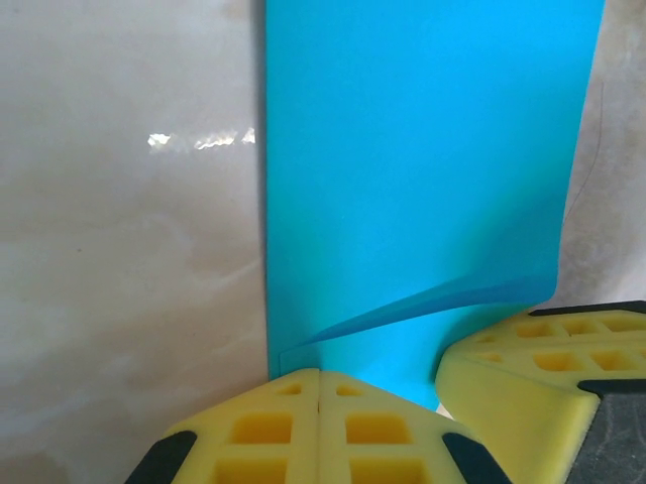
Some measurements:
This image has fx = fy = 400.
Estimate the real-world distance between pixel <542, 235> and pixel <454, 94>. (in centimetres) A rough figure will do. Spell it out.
six centimetres
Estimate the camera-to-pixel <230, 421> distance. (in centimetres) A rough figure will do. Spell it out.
seven centimetres
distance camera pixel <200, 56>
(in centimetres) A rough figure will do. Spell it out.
six centimetres
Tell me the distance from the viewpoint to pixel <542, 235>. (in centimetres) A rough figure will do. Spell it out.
thirteen centimetres
